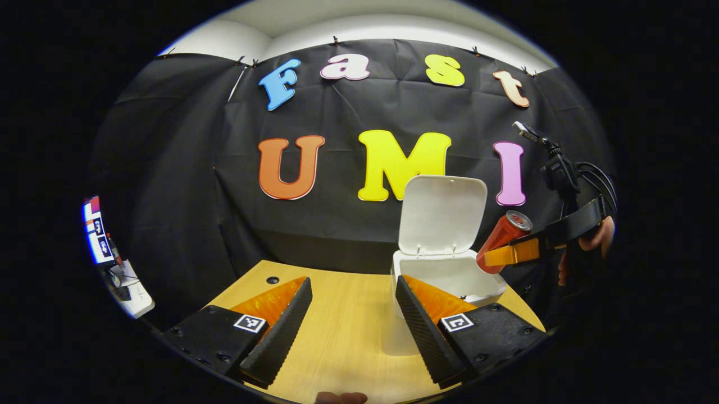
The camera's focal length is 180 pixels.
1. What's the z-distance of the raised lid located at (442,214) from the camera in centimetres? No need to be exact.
34
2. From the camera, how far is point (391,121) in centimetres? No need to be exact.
57
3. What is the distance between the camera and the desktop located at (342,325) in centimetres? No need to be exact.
41
